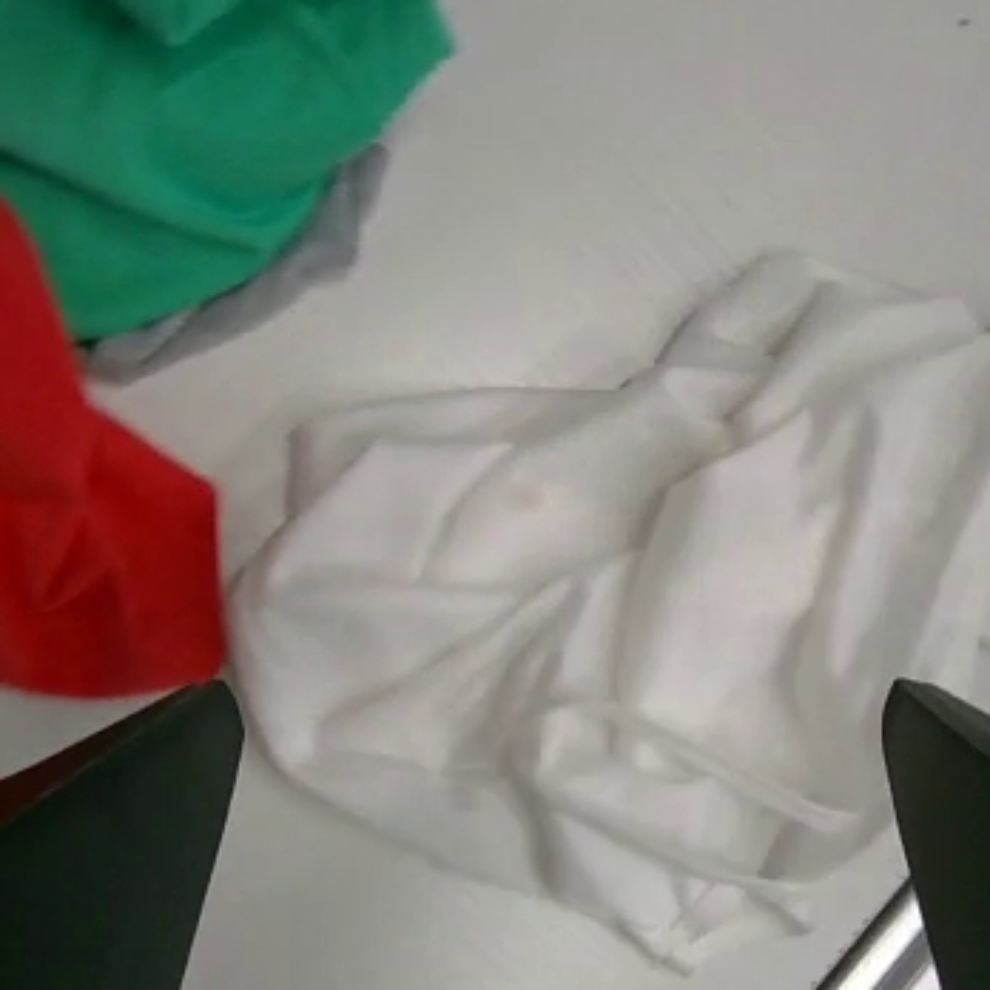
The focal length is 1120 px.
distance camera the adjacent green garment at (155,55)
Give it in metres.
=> 0.246 metres
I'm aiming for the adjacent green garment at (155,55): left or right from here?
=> left
